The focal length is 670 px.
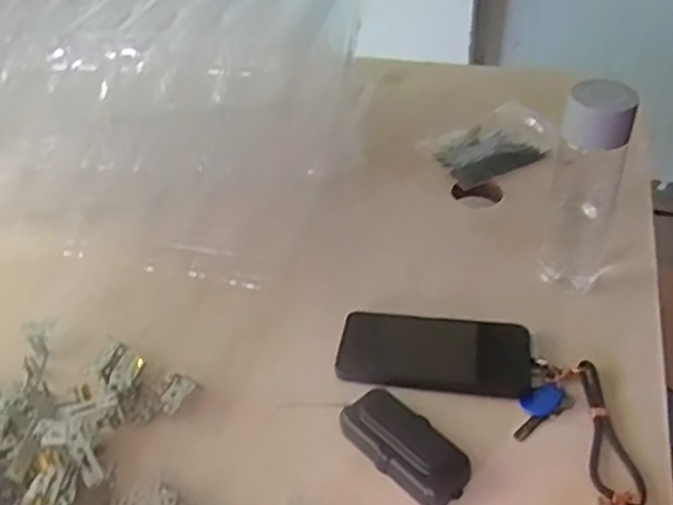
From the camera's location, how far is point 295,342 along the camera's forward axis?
60.6 centimetres

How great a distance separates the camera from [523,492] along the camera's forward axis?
50.1 cm

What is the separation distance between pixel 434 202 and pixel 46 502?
1.608ft

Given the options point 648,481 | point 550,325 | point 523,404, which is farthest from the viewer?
point 550,325

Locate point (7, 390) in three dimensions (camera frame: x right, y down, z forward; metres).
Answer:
(-0.288, 0.121, 0.590)

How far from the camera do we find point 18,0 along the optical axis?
790mm

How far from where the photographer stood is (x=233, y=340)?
0.607m

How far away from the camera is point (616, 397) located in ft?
1.861

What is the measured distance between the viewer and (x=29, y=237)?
0.638 metres

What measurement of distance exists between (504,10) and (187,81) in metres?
1.713

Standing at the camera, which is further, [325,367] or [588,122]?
[325,367]

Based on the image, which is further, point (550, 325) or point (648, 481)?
point (550, 325)

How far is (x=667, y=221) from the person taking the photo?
6.674 feet

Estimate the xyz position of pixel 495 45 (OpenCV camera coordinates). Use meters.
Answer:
(0.524, -0.685, 2.229)

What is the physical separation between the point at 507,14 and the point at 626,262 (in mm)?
1591

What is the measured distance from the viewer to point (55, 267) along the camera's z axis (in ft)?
2.099

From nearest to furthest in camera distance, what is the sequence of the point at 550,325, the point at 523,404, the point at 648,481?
the point at 648,481
the point at 523,404
the point at 550,325

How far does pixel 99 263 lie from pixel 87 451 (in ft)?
0.608

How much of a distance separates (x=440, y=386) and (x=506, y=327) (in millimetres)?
84

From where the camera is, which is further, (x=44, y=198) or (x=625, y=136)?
(x=44, y=198)

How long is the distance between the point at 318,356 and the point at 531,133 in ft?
1.514

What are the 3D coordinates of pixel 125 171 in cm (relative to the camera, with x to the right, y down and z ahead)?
(-19.3, -7.4, 61.7)

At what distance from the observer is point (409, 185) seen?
2.545 feet
